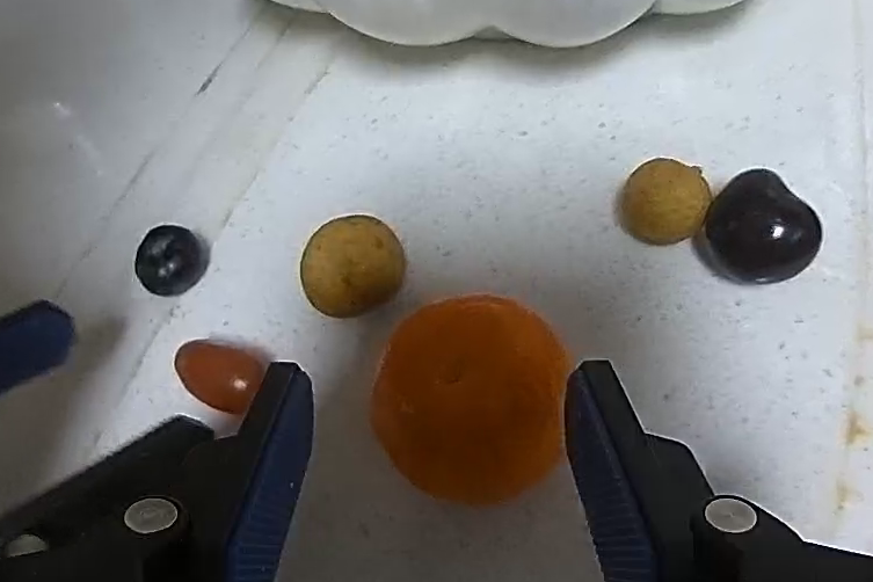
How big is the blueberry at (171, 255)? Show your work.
True span ≈ 2.1 cm
Edge pixels: (171, 224), (171, 295)
Span in pixels = 295 - 224 = 71 px
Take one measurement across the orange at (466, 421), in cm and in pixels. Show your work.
True span ≈ 4.4 cm
Edge pixels: (459, 501), (479, 294)
Span in pixels = √((479 - 459)² + (501 - 294)²) = 208 px
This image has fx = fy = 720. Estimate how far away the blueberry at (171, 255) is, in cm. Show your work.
Distance = focal length · true span / span in pixels = 720 · 2.1 / 71 = 21.3 cm
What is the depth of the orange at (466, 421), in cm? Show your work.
Distance = focal length · true span / span in pixels = 720 · 4.4 / 208 = 15.2 cm
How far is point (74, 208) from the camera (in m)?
0.242
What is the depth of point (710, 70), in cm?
22.0
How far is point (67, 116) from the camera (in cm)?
28.0
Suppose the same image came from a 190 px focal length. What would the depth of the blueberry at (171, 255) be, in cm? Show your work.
Distance = focal length · true span / span in pixels = 190 · 2.1 / 71 = 5.6 cm
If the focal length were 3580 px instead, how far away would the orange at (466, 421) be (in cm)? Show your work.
Distance = focal length · true span / span in pixels = 3580 · 4.4 / 208 = 75.7 cm
